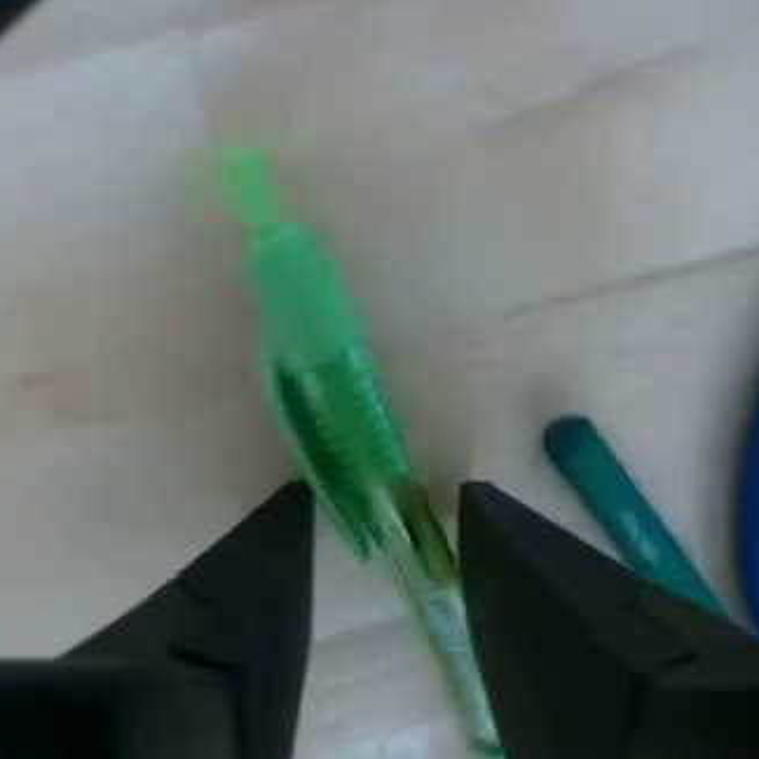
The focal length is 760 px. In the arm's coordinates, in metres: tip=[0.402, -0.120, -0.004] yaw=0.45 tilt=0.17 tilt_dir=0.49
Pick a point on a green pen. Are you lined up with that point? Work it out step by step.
Green pen: at (329, 406)
Going straight down, the gripper lands at: (391, 522)
Gap right in the image ≈ -0.010 m
Gap up in the image ≈ 0.020 m
Image right, in the arm's axes = (cos(yaw), sin(yaw)) = (cos(0.45), sin(0.45)) = (0.900, 0.435)
Image up, in the arm's axes = (-sin(yaw), cos(yaw)) = (-0.435, 0.900)
Move = gap right × image right + gap up × image up = -0.010 × (0.900, 0.435) + 0.020 × (-0.435, 0.900) = (-0.018, 0.014) m
Target = tip + move = (0.402, -0.120) + (-0.018, 0.014) = (0.384, -0.106) m
Distance to move = √((-0.018)² + 0.014²) = 0.023 m
Lined up (within 0.02 m)? 0.023 ≥ 0.02, so no
